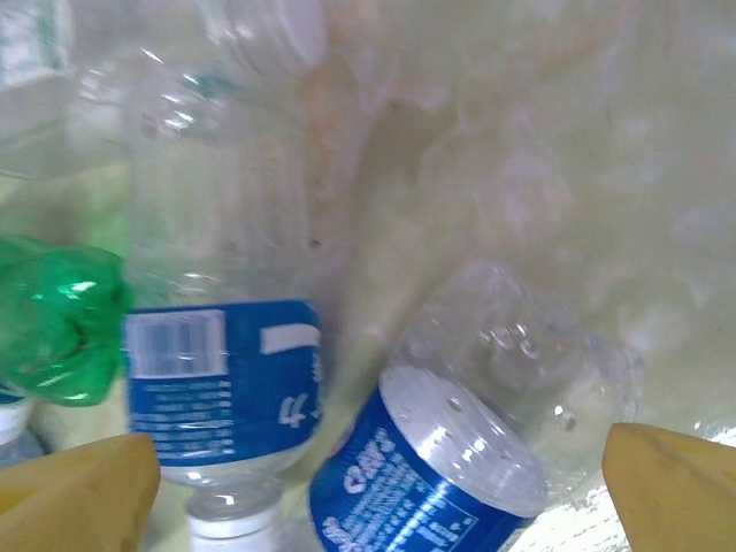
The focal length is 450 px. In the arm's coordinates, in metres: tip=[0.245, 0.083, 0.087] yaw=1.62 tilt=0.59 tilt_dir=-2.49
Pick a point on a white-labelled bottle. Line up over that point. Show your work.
White-labelled bottle: at (75, 56)
Spot straight below the gripper: (406, 427)
Error right in the image ≈ -0.110 m
Error up in the image ≈ 0.117 m
Image right, in the arm's axes = (cos(yaw), sin(yaw)) = (cos(1.62), sin(1.62)) = (-0.049, 0.999)
Image up, in the arm's axes = (-sin(yaw), cos(yaw)) = (-0.999, -0.049)
Move = error right × image right + error up × image up = -0.110 × (-0.049, 0.999) + 0.117 × (-0.999, -0.049) = (-0.111, -0.116) m
Target = tip + move = (0.245, 0.083) + (-0.111, -0.116) = (0.134, -0.033) m
Distance to move = √((-0.111)² + (-0.116)²) = 0.161 m
Lined up already (within 0.02 m)? 0.161 ≥ 0.02, so no
